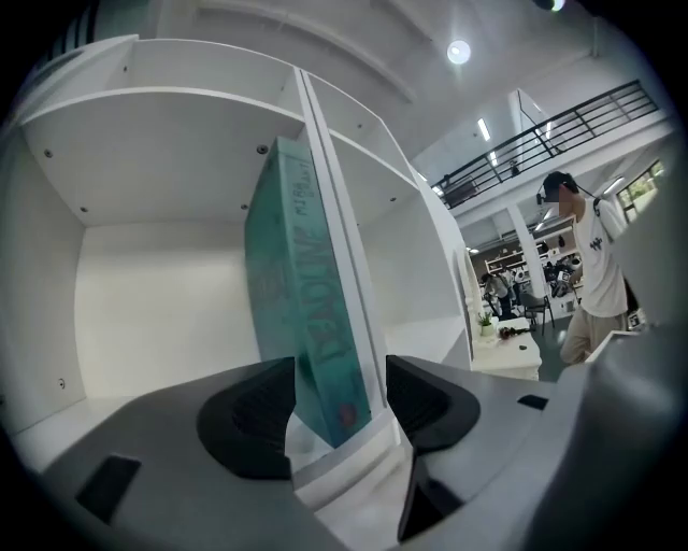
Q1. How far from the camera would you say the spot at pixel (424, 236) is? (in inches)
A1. approximately 13.4 inches

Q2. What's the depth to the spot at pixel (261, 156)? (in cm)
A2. approximately 17.9 centimetres

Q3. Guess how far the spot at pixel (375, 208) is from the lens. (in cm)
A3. approximately 38.0 centimetres

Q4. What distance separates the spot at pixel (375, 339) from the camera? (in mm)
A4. approximately 124 millimetres

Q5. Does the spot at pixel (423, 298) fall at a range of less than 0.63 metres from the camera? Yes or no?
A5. yes

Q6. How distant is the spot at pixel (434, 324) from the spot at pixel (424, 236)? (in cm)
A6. approximately 19.4 centimetres

